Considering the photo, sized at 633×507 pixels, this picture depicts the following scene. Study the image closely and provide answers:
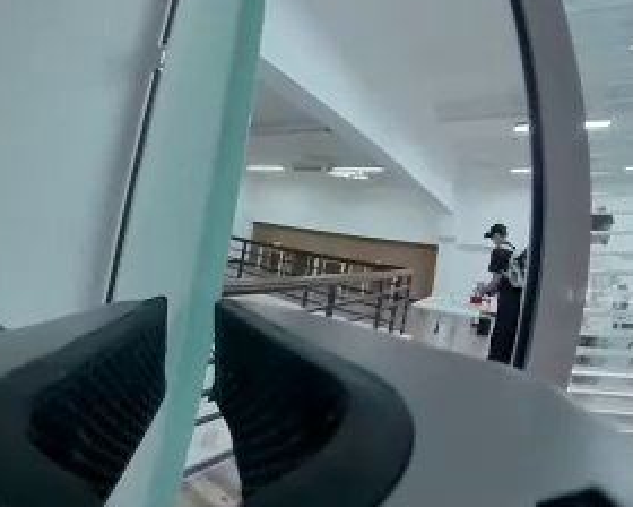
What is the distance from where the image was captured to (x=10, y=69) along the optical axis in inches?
18.60

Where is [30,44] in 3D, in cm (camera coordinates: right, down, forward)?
(-63.9, -45.3, 48.9)

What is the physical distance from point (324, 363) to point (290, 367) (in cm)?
1.0

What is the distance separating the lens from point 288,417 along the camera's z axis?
0.296 ft

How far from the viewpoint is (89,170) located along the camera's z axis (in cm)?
73.1

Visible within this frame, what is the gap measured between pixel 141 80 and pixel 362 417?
991 millimetres

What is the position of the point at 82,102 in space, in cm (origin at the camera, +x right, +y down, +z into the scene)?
(-57.3, -35.4, 65.2)

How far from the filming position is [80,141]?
68.3cm

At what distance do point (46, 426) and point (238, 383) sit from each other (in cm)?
5.8

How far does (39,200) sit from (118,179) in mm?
229

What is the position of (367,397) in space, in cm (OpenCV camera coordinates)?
(1.1, 2.9, 7.4)

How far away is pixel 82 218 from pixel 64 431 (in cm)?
89.2

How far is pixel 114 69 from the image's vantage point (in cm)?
69.3

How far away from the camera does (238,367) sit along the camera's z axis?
4.12 inches

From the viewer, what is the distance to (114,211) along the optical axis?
0.828 metres

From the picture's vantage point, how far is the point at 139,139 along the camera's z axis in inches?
32.49

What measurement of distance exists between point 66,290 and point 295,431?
94.3 cm

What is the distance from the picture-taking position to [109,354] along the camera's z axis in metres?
0.077
